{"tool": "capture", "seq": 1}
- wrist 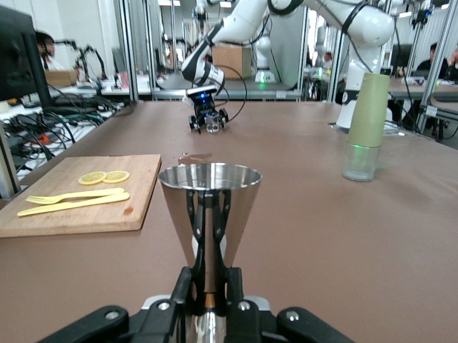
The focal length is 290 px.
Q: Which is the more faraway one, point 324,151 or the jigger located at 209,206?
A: Point 324,151 is further away.
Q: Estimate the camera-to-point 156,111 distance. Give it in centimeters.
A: I'd say 143.7 centimeters.
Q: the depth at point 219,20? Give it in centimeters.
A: About 106.4 centimeters from the camera.
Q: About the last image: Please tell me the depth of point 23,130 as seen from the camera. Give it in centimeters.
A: I'd estimate 95.1 centimeters.
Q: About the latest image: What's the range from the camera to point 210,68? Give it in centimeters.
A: I'd estimate 112.5 centimeters.
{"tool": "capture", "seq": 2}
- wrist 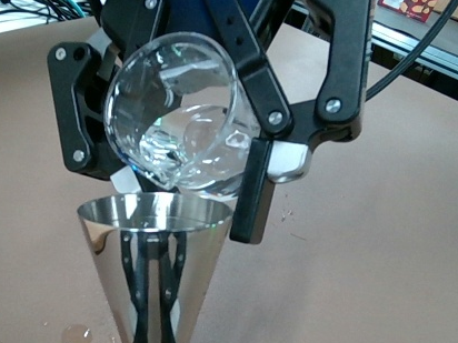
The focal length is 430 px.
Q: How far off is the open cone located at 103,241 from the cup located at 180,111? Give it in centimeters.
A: Close to 7.7 centimeters.
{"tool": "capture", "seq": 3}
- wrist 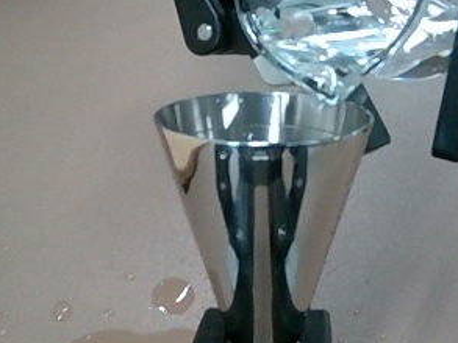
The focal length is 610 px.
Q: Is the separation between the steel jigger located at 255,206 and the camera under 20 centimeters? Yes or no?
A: Yes.
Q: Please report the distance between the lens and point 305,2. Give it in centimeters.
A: Close to 16.9 centimeters.
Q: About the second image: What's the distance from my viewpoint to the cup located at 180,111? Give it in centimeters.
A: It's 17.5 centimeters away.
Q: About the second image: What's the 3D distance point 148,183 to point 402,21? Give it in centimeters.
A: The distance is about 195.7 centimeters.
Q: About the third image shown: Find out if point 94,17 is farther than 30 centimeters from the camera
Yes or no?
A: Yes.
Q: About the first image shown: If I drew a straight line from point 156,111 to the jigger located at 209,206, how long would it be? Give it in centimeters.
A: 140.9 centimeters
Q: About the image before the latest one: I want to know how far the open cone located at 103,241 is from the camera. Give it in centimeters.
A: Maybe 11.3 centimeters.
